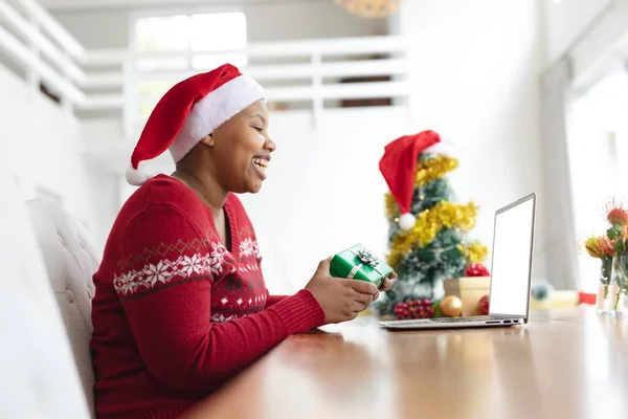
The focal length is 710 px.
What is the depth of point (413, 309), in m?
2.119
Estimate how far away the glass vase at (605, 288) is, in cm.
144.1
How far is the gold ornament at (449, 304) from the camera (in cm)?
176.7
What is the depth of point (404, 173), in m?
2.398
